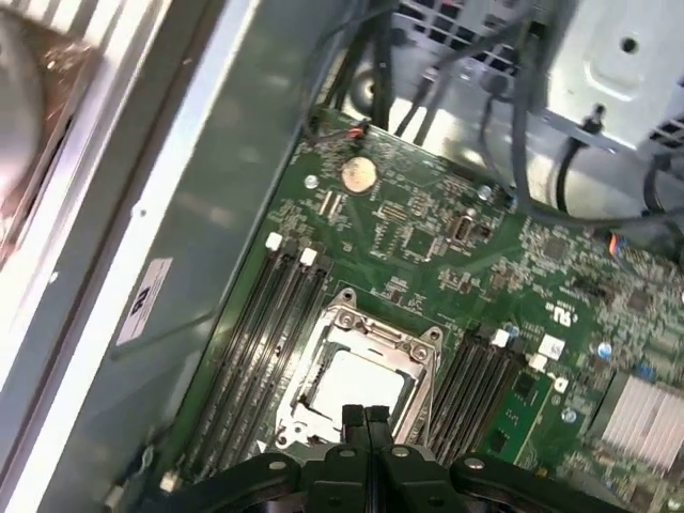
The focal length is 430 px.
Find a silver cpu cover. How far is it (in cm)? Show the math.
Pixel: (359, 360)
Edge pixels: (300, 362), (418, 414)
Size in the image = √((418 − 300)² + (414 − 362)²) = 129 px
Physical size ≈ 7.5 cm
Depth = focal length × physical size ÷ size in the image = 430 × 7.5 ÷ 129 = 25.0 cm
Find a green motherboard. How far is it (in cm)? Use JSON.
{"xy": [557, 330], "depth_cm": 24.8}
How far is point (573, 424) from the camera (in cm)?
24.9
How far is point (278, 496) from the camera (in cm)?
10.1
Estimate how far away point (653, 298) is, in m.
0.247
